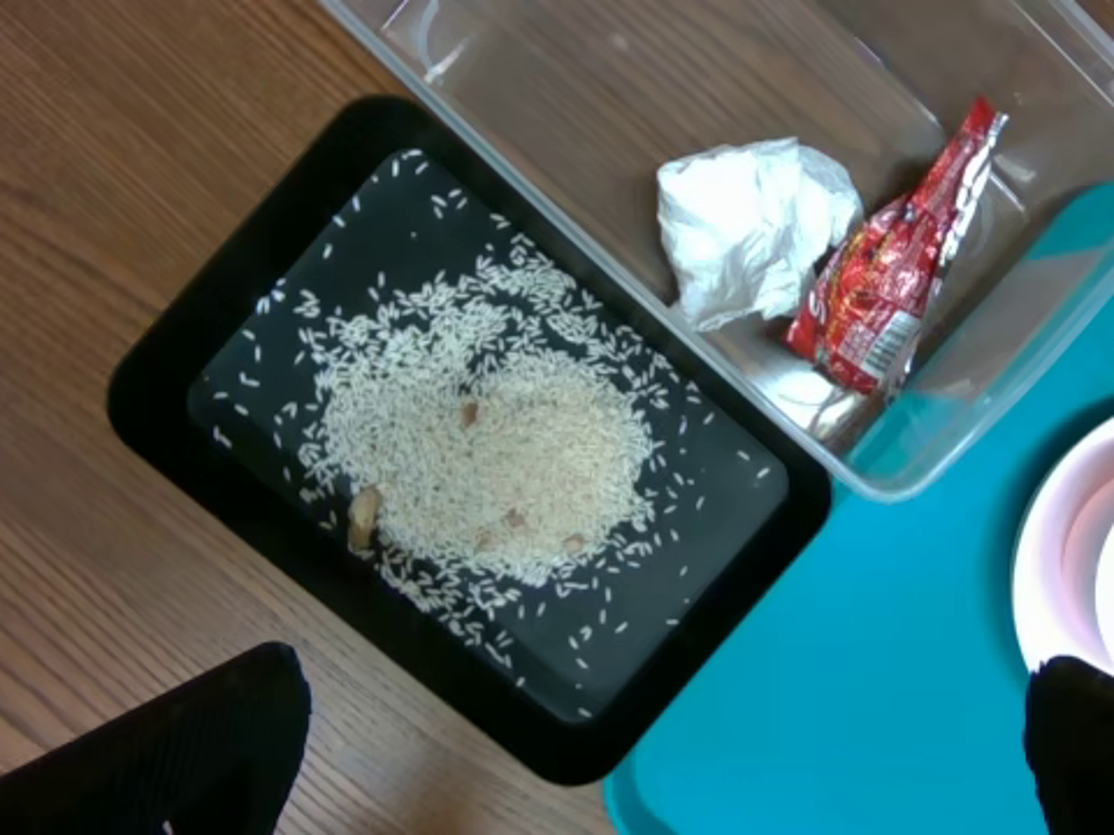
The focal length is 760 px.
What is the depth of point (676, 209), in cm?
31.6
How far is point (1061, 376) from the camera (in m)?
0.372
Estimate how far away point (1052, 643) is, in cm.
36.0
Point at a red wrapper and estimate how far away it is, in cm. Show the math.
Position in the image: (901, 244)
Opposite edges: (830, 376), (1004, 115)
Span in pixels = √((1004 - 830)² + (376 - 115)²) = 314 px
Actual span ≈ 13.2 cm
Distance = focal length × actual span / span in pixels = 760 × 13.2 / 314 = 31.9 cm
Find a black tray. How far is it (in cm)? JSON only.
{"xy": [182, 349], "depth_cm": 33.0}
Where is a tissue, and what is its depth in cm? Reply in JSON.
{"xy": [739, 221], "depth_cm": 31.2}
